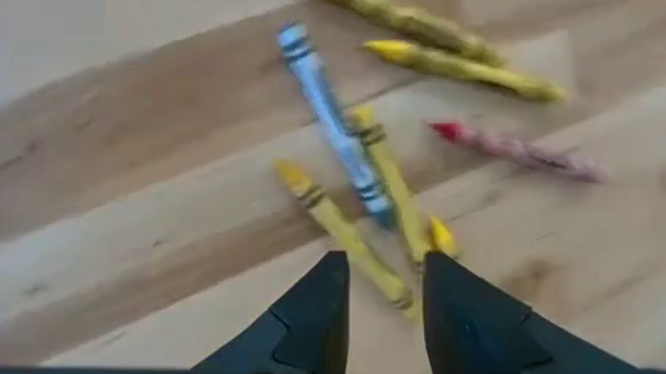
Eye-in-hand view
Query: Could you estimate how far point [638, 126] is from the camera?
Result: Approx. 0.232 metres.
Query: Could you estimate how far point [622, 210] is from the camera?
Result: Approx. 0.236 metres.
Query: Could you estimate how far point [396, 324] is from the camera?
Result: Approx. 0.209 metres.
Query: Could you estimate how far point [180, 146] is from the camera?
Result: Approx. 0.174 metres.
